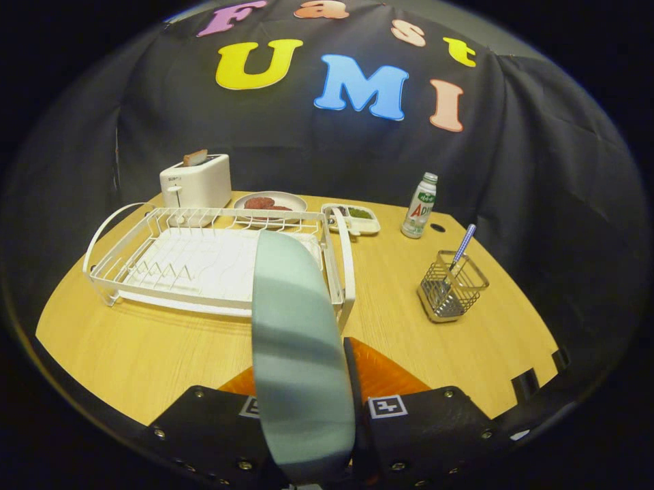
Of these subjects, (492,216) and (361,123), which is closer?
(361,123)

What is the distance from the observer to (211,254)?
0.393 metres

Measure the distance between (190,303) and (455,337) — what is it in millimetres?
391

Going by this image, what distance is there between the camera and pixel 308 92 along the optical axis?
1.967ft

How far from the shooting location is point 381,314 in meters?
0.327

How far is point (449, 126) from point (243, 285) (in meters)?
1.000

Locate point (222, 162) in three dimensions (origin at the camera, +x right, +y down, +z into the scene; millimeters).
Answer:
(-271, -247, 500)

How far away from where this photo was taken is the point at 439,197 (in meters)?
0.871

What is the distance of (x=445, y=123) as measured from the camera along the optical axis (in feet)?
2.327

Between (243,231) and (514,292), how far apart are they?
2.167 ft

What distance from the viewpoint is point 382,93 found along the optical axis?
62.9 centimetres

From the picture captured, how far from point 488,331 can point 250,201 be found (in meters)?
0.666

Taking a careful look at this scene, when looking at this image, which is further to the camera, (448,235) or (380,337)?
(448,235)

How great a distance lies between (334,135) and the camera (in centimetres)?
70.0

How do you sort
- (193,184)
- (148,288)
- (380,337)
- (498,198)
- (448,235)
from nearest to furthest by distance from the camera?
(148,288) < (380,337) < (193,184) < (448,235) < (498,198)

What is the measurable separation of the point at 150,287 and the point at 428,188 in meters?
0.630

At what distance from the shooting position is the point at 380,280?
0.400 metres

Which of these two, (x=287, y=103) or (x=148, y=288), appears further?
(x=287, y=103)

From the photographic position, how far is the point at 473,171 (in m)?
0.804

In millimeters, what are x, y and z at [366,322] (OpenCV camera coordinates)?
(59, 132, 309)

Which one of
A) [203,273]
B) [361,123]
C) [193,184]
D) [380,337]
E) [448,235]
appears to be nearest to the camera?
[380,337]

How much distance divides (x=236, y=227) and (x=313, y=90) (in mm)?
605

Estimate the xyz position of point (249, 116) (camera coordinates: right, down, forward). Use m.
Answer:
(-0.265, -0.511, 0.615)
